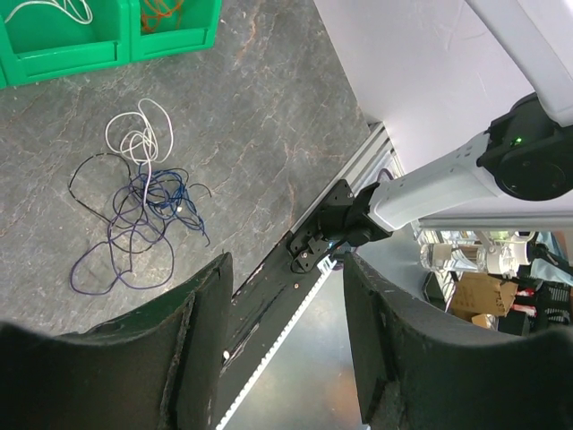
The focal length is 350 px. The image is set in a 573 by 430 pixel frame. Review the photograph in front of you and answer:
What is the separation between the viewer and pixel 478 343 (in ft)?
0.144

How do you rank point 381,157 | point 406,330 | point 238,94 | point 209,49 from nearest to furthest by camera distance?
point 406,330 < point 209,49 < point 238,94 < point 381,157

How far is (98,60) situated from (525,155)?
0.432 metres

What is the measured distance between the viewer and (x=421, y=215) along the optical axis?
473 millimetres

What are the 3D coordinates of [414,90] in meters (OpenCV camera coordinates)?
(0.253, -0.257, 0.719)

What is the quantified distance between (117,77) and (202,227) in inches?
8.31

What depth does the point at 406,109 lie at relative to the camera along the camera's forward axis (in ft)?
2.488

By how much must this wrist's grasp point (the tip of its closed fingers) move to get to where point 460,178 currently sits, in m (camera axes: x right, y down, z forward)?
(0.192, -0.061, 0.245)

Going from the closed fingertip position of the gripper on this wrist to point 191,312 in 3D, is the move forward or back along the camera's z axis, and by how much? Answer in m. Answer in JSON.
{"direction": "back", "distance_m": 0.062}

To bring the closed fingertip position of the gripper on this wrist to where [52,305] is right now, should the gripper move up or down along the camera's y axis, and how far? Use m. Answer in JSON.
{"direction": "down", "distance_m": 0.074}

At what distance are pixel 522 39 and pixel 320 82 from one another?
44.0 cm

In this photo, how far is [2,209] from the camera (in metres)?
0.336

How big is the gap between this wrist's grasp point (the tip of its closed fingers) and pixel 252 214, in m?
0.403

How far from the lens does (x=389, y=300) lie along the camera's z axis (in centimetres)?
9.3

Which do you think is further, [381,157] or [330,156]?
[381,157]

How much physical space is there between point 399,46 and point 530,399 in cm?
75.1

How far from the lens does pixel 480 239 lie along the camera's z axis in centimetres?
82.4

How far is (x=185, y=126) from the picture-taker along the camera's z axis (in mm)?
472

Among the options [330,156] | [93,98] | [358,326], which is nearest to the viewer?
[358,326]

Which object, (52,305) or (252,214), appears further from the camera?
(252,214)

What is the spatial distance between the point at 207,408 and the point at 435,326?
0.228 ft

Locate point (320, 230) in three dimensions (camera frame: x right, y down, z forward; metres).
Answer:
(0.050, 0.027, 0.631)

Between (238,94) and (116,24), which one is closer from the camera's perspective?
(116,24)

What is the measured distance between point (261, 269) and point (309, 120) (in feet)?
0.933

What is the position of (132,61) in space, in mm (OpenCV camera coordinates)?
(-182, -175, 395)

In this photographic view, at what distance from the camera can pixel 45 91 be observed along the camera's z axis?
362 mm

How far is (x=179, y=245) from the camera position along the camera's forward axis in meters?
0.462
